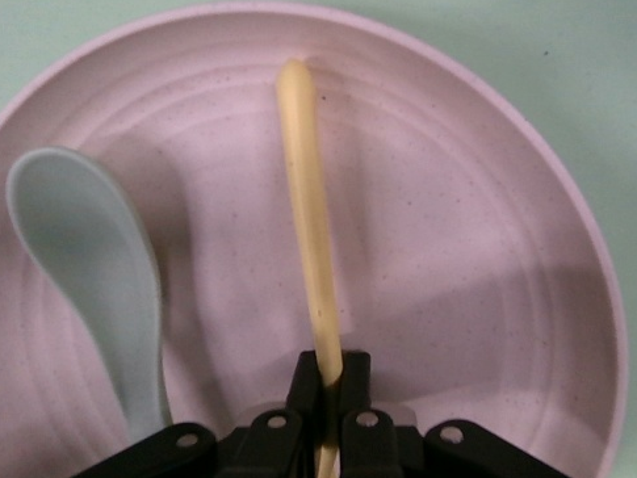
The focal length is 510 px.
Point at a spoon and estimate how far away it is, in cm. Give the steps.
Position in the image: (78, 223)
Endpoints: (37, 150), (162, 377)
Apparent span = sqrt((162 - 37)^2 + (377 - 150)^2) = 259 px
True span: about 7.8 cm
Depth = focal length * true span / apparent span = 510 * 7.8 / 259 = 15.4 cm
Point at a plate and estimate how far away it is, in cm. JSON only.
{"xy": [477, 289], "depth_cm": 15.7}
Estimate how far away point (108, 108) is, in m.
0.148
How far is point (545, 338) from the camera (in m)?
0.154
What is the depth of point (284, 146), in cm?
15.4
